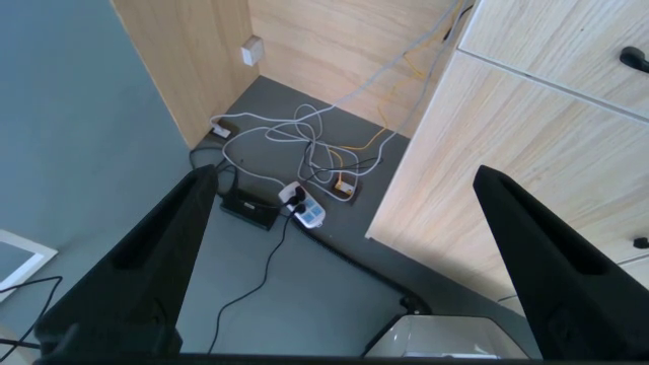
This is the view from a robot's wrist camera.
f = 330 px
What is the distance between the camera and pixel (256, 194) in millimeters?

1120 mm

From the camera, how far is pixel (246, 213) in millimeters?

1068 mm

From where this photo was taken, how far away is pixel (245, 226) in millimeters?

1075 mm

What's farther from the viewpoint: pixel (81, 188) or pixel (40, 69)?

Pixel (40, 69)

Depth comparison between pixel (364, 164) and pixel (408, 304): which is farther?

Pixel (364, 164)

